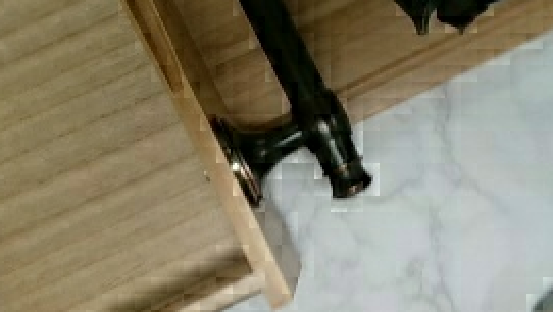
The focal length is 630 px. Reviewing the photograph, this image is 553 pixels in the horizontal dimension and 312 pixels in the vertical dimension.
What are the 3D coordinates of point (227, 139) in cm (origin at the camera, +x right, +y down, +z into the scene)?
(-2.5, -0.8, 31.9)

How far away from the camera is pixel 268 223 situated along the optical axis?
1.131 feet

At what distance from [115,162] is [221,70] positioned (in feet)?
0.292

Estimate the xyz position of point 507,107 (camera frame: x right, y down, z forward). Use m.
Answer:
(0.147, -0.031, 0.394)

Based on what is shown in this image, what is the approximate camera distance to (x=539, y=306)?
1.298 feet

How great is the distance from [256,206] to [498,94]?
0.179 metres

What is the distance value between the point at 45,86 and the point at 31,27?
39 mm

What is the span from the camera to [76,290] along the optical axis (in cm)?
41.4

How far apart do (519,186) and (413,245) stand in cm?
7.8

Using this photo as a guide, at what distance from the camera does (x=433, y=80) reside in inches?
15.28

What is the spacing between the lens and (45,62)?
409 millimetres

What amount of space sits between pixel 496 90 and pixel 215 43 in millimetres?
183

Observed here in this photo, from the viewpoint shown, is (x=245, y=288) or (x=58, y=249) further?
(x=58, y=249)

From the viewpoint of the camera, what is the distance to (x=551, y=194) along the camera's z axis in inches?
15.49

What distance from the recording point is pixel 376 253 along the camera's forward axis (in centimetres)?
40.5

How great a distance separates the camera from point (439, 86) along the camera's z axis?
1.302ft

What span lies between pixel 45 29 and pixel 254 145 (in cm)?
17.1

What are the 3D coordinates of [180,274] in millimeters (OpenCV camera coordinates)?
(-60, 75, 405)

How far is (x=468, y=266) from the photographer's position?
1.311 ft
